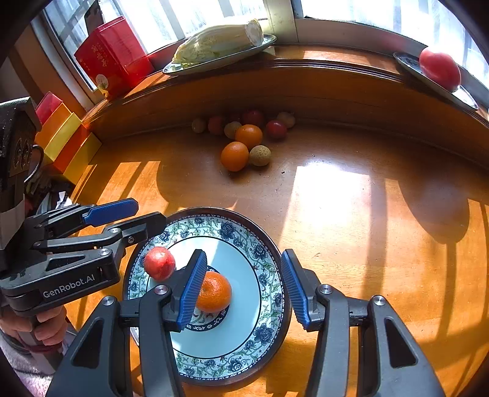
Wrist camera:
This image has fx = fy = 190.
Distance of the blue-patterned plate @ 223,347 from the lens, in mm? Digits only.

130

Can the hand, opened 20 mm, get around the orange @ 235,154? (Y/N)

N

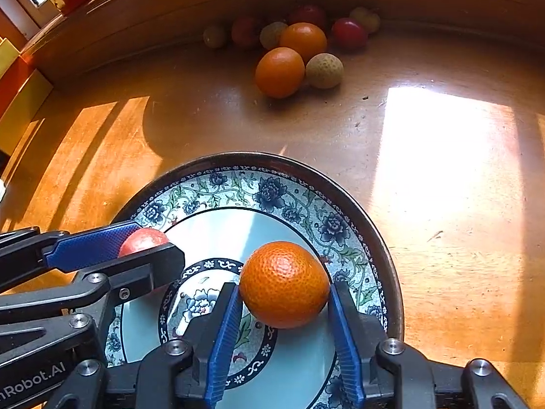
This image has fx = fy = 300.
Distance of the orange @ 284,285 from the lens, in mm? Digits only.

105

